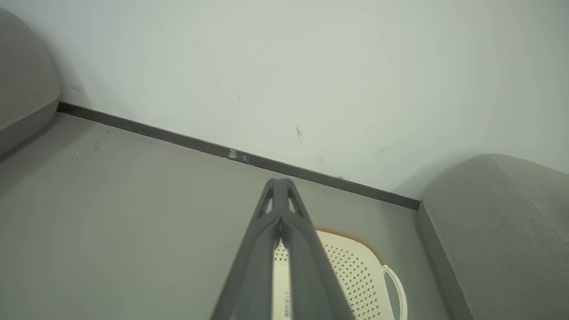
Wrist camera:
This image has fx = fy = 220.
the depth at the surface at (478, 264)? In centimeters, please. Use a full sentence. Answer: The camera is separated from the surface at (478, 264) by 46.1 cm.
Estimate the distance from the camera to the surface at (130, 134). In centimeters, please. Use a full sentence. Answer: The camera is separated from the surface at (130, 134) by 76.1 cm.
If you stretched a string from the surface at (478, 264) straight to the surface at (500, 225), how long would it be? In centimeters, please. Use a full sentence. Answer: The estimated distance from the surface at (500, 225) to the surface at (478, 264) is 9.8 cm.
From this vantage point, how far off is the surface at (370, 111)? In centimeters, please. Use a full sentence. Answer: Seen from the camera, the surface at (370, 111) lies at a depth of 61.5 cm.
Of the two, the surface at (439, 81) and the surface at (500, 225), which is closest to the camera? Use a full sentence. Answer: Measured from the camera, the closer of the surface at (439, 81) and the surface at (500, 225) is the surface at (500, 225).
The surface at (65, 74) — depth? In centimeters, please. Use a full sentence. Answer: The surface at (65, 74) has a depth from the camera of 68.0 cm.
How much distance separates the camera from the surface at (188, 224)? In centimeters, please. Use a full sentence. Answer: The surface at (188, 224) lies at roughly 56.7 cm from the camera.
